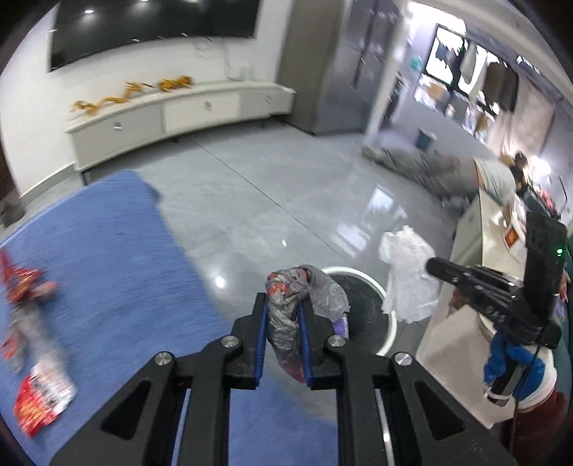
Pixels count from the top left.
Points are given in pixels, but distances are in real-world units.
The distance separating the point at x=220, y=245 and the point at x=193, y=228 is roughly 5.9 inches.
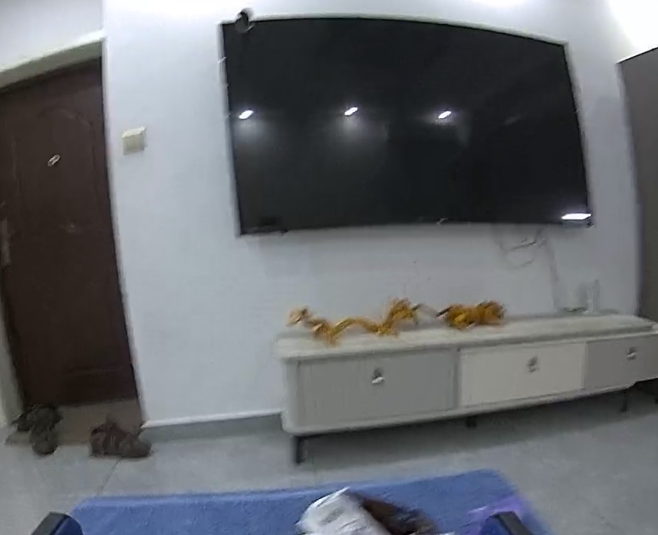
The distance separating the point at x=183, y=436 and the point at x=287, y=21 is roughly 71.1 inches.
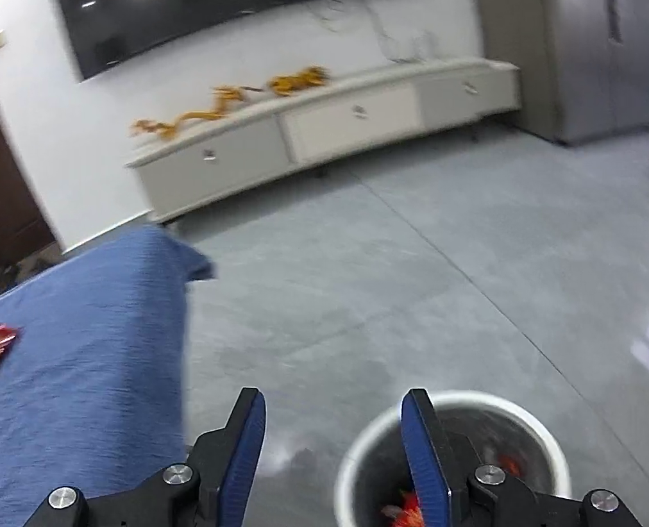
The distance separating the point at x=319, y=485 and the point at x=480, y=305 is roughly 22.5 inches.
